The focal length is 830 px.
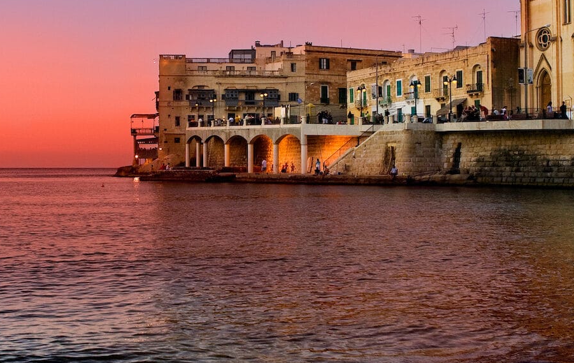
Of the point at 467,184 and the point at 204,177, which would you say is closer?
the point at 467,184

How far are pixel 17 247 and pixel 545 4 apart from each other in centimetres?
4492

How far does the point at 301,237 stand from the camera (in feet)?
73.0

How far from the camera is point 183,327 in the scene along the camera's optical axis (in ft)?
33.2

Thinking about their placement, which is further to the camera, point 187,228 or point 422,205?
point 422,205

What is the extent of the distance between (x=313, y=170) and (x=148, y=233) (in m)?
37.0

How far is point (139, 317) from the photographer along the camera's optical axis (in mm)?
10846

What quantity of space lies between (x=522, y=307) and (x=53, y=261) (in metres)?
10.0

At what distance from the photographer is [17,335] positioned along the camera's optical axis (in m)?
9.65

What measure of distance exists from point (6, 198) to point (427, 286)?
4337cm

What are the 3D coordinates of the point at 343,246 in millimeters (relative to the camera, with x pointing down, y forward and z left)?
(1521, 19892, -1291)

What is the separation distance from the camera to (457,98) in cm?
6184

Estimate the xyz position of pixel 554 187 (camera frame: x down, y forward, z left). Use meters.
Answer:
(0.28, 43.47, -13.40)

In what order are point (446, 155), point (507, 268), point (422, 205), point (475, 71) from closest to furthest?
point (507, 268) → point (422, 205) → point (446, 155) → point (475, 71)

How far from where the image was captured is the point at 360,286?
44.2 ft

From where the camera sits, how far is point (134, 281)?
14.4 meters

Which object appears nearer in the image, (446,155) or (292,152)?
(446,155)

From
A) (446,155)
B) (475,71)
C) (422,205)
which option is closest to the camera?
(422,205)

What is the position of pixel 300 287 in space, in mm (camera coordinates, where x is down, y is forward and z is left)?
(1679, 13423, -195)

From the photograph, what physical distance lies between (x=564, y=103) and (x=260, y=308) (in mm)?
40124

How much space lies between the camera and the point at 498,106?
58561 millimetres

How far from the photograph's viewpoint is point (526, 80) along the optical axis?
55.3 metres

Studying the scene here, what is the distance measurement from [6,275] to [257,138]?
2344 inches
